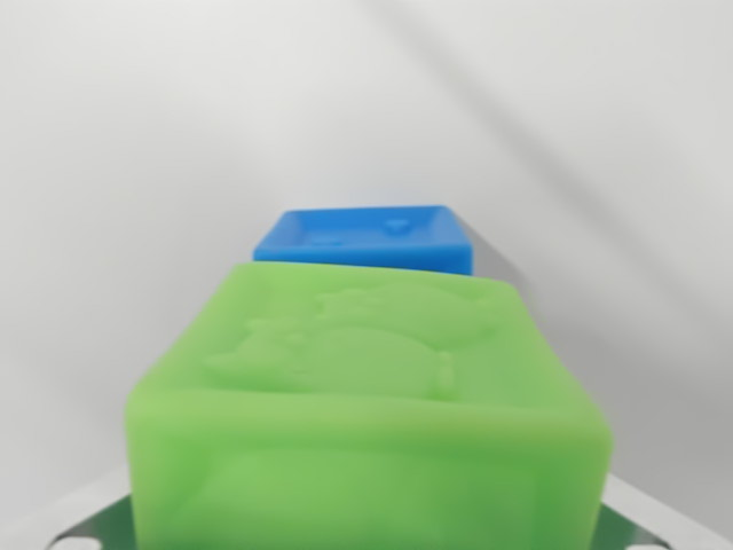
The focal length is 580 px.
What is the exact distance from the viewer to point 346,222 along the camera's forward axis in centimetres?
17.5

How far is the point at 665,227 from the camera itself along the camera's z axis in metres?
0.19

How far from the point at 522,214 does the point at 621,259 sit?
0.120 ft

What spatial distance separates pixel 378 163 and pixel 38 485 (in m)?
0.17

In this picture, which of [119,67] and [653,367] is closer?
[119,67]

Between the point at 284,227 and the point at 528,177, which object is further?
the point at 528,177

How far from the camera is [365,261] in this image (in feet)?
0.46

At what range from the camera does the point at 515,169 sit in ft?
0.60

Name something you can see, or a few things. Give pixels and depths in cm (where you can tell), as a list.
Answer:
- large green cube (367,390)
- soft grey shadow band (550,149)
- smaller-looking blue cube (367,238): 15.2 cm

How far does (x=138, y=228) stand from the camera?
18.8 centimetres

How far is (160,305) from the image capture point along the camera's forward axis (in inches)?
7.70

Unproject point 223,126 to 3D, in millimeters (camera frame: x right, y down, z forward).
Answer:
(-47, -47, 180)

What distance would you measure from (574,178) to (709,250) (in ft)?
0.17

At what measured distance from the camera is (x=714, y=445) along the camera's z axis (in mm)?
212

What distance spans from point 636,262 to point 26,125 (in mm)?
199

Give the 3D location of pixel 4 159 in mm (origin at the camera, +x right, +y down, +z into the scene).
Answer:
(-116, -37, 182)

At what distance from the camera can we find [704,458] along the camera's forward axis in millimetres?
213
